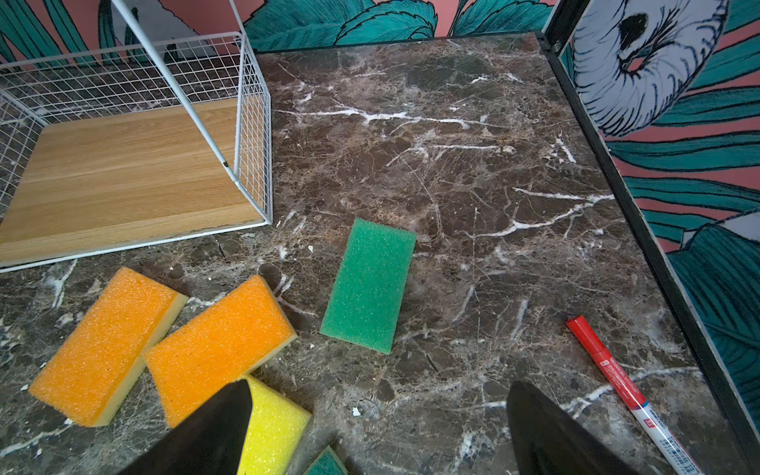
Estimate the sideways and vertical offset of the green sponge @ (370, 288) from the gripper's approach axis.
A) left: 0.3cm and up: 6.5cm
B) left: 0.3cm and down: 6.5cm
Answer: B)
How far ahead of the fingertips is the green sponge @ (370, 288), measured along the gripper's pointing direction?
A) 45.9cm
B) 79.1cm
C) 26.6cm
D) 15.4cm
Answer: D)
